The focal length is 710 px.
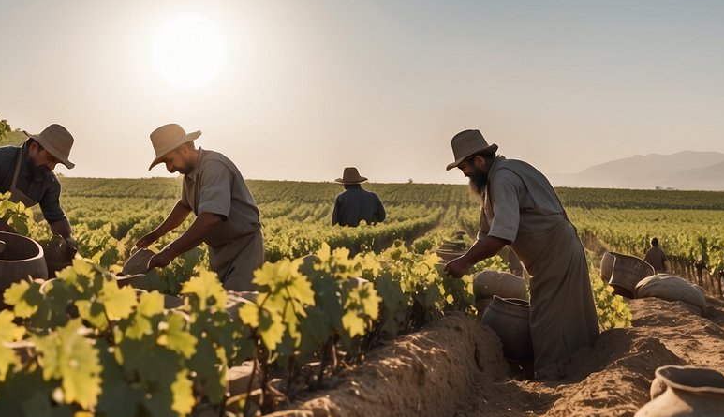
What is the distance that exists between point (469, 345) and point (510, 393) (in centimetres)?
57

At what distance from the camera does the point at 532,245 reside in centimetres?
640

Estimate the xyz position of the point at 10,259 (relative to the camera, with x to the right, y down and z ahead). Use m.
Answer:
(-1.93, 0.28, 3.72)

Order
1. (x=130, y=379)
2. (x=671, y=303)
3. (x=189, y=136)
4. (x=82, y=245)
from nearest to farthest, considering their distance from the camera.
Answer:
(x=130, y=379)
(x=189, y=136)
(x=82, y=245)
(x=671, y=303)

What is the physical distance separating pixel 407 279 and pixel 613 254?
28.7ft

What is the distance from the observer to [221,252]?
609 cm

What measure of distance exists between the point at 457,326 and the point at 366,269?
149 cm

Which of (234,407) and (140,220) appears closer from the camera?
(234,407)

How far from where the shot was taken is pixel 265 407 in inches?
133

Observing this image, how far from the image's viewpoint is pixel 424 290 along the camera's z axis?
6267 millimetres

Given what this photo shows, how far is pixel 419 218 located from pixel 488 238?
33110mm

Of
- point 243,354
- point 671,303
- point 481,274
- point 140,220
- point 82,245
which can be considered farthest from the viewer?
point 140,220

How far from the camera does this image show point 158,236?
603cm

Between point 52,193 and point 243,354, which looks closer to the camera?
point 243,354

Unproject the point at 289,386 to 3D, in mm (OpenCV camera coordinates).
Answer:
(-382, 940, 3717)

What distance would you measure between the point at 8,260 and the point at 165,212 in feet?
95.5

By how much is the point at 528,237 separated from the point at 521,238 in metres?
0.07

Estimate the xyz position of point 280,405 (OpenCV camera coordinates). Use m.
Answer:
(-0.40, 0.97, 3.48)

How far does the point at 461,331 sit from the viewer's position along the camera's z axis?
20.7ft

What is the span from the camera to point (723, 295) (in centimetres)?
1875

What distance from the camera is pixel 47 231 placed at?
6132 millimetres

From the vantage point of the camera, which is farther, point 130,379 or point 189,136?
point 189,136

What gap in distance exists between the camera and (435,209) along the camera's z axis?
61839 millimetres
